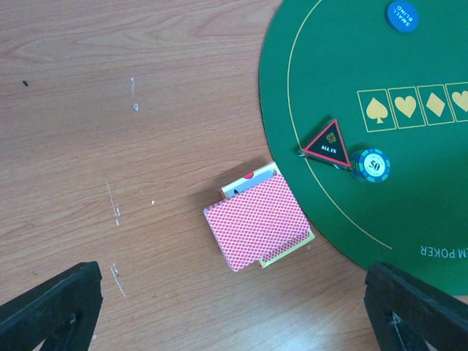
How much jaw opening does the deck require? 3.6 in
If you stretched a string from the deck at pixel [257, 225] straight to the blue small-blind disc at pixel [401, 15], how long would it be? 14.1 in
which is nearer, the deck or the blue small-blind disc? the deck
